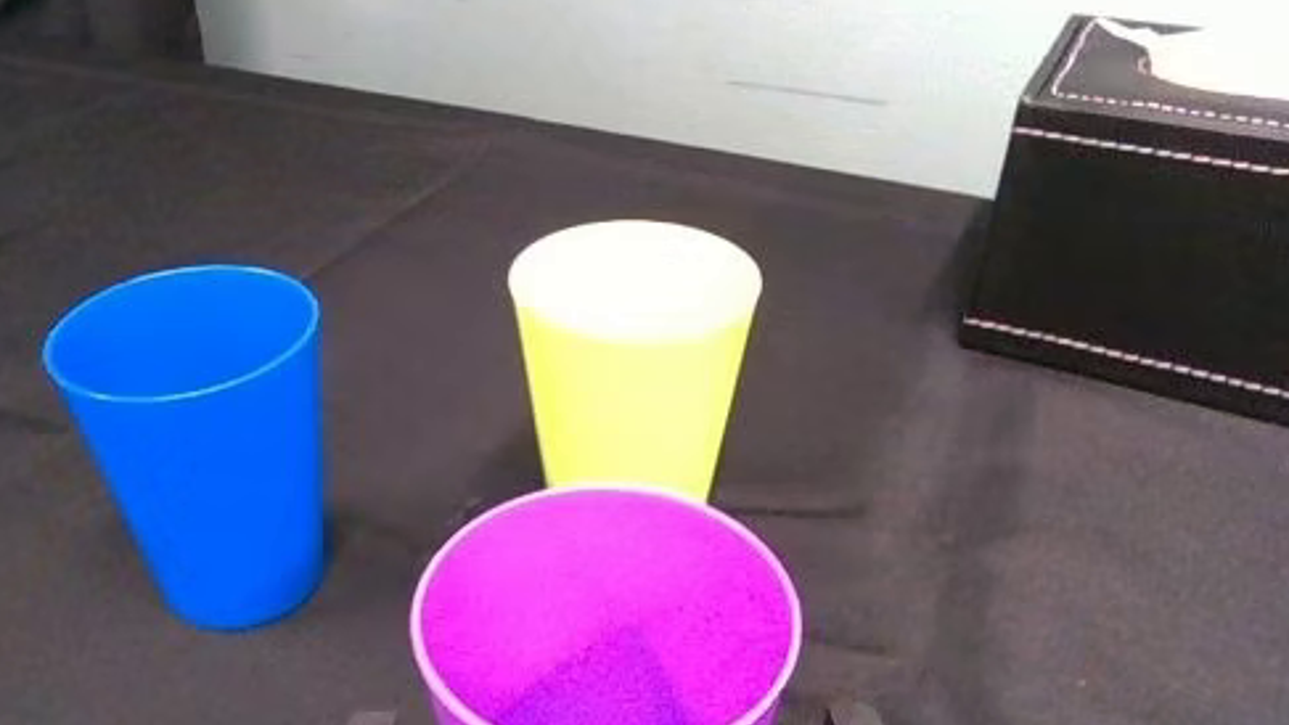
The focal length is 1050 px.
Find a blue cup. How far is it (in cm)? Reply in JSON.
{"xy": [197, 440], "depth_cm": 23.3}
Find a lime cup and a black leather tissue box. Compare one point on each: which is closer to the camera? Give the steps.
Lime cup: pixel (633, 355), depth ≈ 24.3 cm
Black leather tissue box: pixel (1197, 263), depth ≈ 33.8 cm
Comparison: 24.3 < 33.8
Closer to the camera: lime cup
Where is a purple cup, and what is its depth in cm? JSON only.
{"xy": [607, 713], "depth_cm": 22.1}
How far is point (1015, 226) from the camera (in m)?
0.363
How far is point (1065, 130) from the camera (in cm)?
33.8
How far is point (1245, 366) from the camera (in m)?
0.348
